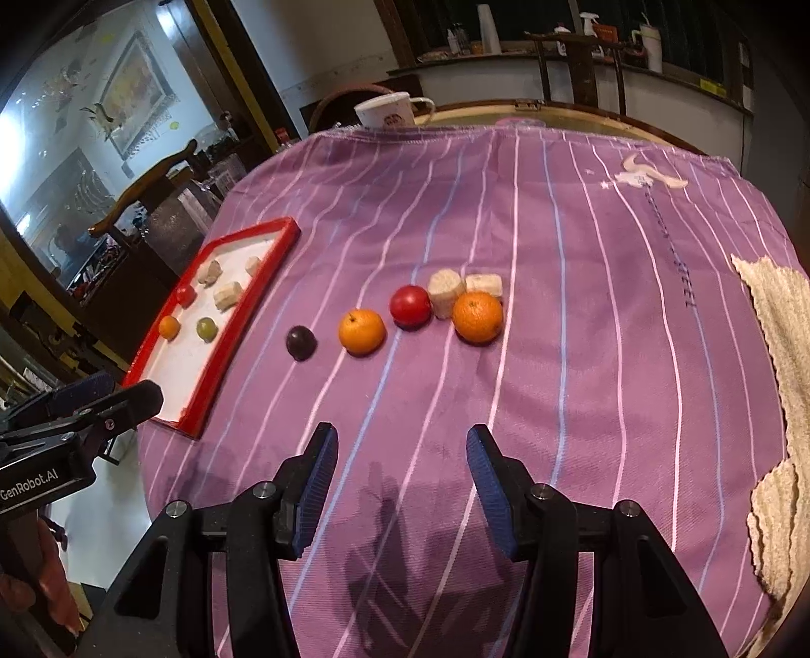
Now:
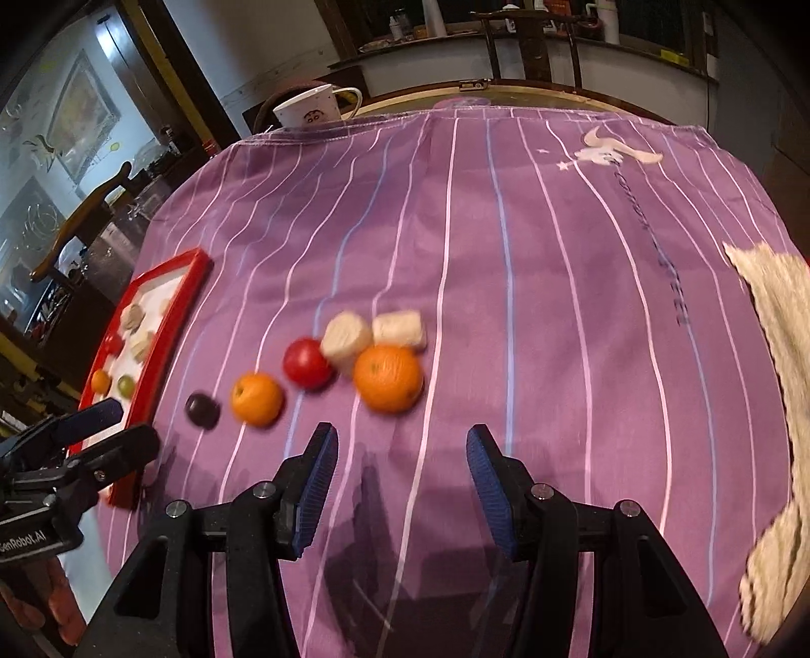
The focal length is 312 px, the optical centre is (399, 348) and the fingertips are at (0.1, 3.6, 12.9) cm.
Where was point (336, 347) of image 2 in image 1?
[440, 291]
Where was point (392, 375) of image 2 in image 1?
[485, 311]
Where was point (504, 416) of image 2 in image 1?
[560, 353]
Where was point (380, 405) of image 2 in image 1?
[473, 333]
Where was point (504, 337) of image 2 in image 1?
[558, 301]
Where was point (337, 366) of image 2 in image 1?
[436, 307]
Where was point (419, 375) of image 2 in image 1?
[502, 317]
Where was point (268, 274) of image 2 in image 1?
[363, 243]
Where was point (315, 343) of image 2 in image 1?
[420, 289]
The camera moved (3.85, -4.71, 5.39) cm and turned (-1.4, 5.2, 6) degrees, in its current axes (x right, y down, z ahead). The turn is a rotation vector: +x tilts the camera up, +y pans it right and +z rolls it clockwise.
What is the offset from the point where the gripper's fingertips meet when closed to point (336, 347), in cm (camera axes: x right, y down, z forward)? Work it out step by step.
In image 1: (440, 291)
Lens distortion: small
Corrected for the turn = (440, 291) rotated by (1.4, -5.2, -6) degrees = (405, 281)
Shift in x = 405 - 336 = 69 px
Pixels from centre = 405 - 399 = 6 px
Depth = (focal length × move right - pixels from centre × move ahead) / shift = (312 × 3.85 - 6 × 5.39) / 69 = (1201.2 - 32.34) / 69 = 1168.86 / 69 = 16.9 cm
Right of the camera = (x - centre x) × depth / focal length = (336 - 399) × 16.9 / 312 = -3.4 cm
Down from the camera = (y - centre y) × depth / focal length = (347 - 348) × 16.9 / 312 = -0.1 cm
From the fingertips = (right, down, depth) - fingertips = (-3.4, -0.1, 16.9) - (0.1, 3.6, 12.9) = (-3.5, -3.7, 4.0) cm
Between the fingers? no
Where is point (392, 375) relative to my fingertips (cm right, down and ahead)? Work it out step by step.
In image 1: (485, 311)
Lens distortion: small
Corrected for the turn = (485, 311) rotated by (1.4, -5.2, -6) degrees = (451, 297)
Shift in y = 297 - 375 = -78 px
Pixels from centre = 297 - 348 = -51 px
Depth = (focal length × move down - pixels from centre × move ahead) / shift = (312 × (-4.71) - (-51) × 5.39) / (-78) = (-1469.52 - (-274.89)) / (-78) = -1194.63 / (-78) = 15.3 cm
Right of the camera = (x - centre x) × depth / focal length = (392 - 399) × 15.3 / 312 = -0.3 cm
Down from the camera = (y - centre y) × depth / focal length = (375 - 348) × 15.3 / 312 = 1.3 cm
From the fingertips = (right, down, depth) - fingertips = (-0.3, 1.3, 15.3) - (0.1, 3.6, 12.9) = (-0.4, -2.3, 2.4) cm
Between the fingers? no
